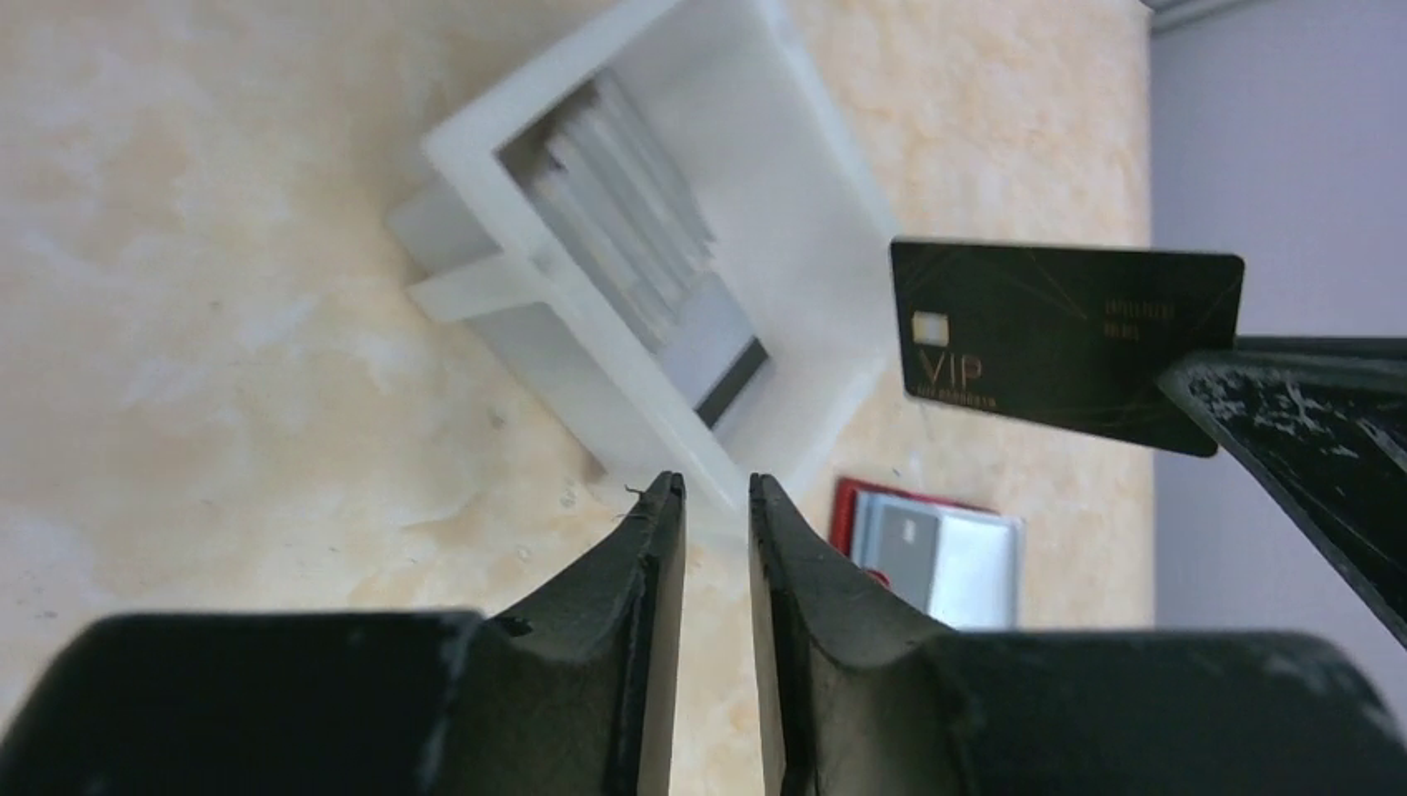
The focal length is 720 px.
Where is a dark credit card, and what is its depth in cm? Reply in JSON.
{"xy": [1042, 330], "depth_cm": 18.6}
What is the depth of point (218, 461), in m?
0.18
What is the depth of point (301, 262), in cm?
19.8
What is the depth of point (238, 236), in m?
0.19
